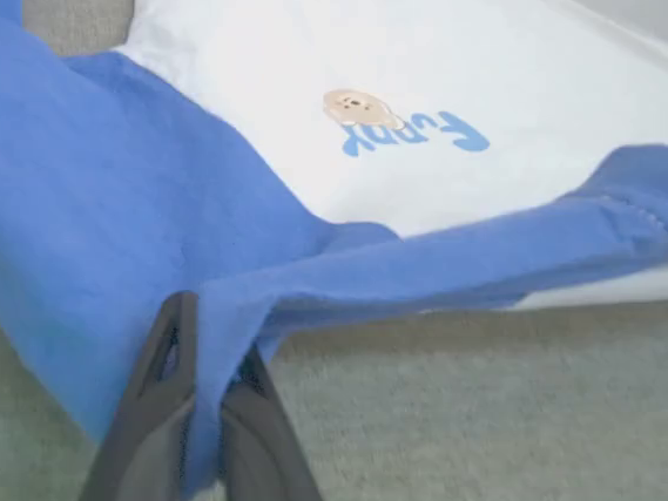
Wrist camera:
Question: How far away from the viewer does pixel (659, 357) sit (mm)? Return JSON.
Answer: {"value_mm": 220}

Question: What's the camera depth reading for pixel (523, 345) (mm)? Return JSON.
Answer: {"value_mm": 191}

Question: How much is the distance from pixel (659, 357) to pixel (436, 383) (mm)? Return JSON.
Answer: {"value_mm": 93}

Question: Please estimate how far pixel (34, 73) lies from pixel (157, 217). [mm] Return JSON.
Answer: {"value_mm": 56}

